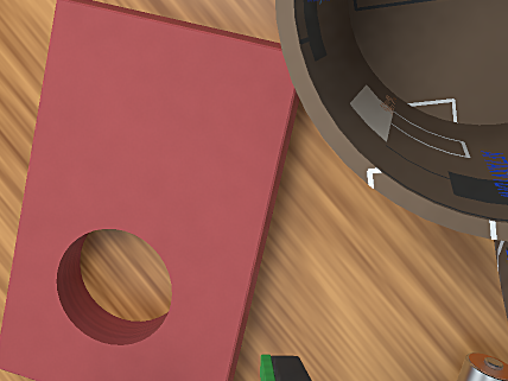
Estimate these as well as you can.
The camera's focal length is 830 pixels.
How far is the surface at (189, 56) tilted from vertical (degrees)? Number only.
90
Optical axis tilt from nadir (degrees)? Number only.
16
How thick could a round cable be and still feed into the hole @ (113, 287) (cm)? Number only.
3.4
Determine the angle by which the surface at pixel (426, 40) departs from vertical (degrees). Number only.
90
